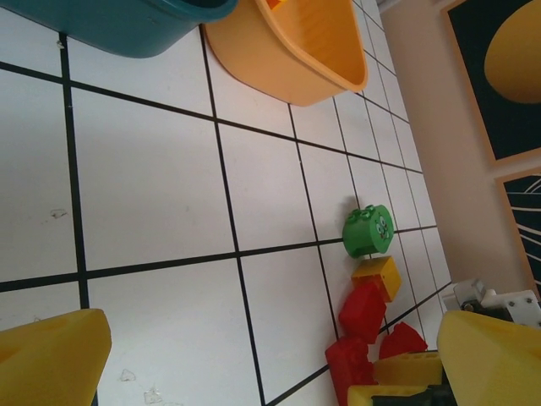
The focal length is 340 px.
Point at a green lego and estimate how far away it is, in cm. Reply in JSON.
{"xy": [368, 228], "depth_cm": 32.4}
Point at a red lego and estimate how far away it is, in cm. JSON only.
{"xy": [361, 315], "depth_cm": 29.0}
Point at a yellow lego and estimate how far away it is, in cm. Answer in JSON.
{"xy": [380, 271], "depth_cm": 31.9}
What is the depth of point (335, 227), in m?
0.334
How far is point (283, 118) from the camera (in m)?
0.314
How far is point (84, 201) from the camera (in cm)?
16.4
